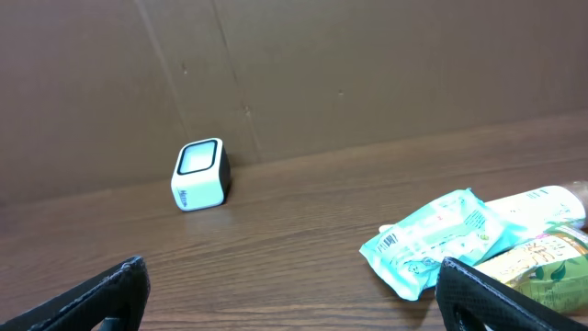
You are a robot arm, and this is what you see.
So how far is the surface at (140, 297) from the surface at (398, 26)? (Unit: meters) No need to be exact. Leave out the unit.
0.56
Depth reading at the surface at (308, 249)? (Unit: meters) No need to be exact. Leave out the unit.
0.38
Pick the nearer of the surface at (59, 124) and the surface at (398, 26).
surface at (398, 26)
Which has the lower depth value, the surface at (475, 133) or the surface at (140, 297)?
surface at (140, 297)
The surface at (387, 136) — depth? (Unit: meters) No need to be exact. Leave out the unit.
0.61
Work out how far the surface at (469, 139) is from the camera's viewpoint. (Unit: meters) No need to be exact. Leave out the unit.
0.54
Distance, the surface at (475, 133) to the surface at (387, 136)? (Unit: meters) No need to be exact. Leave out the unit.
0.16
